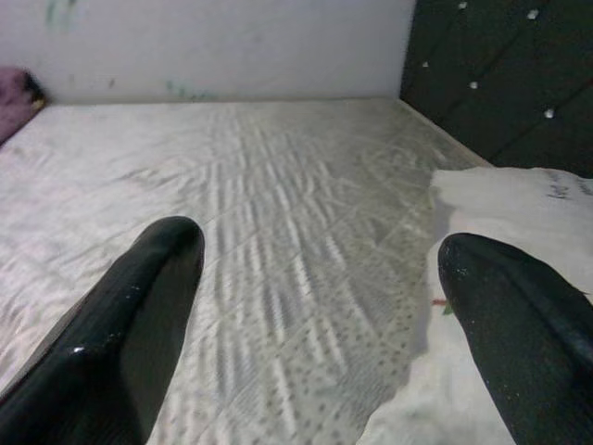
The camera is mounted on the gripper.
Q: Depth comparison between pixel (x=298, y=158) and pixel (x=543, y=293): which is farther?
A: pixel (x=298, y=158)
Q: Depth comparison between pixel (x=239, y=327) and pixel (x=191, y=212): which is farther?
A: pixel (x=191, y=212)
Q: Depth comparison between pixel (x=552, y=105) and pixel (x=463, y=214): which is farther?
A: pixel (x=552, y=105)
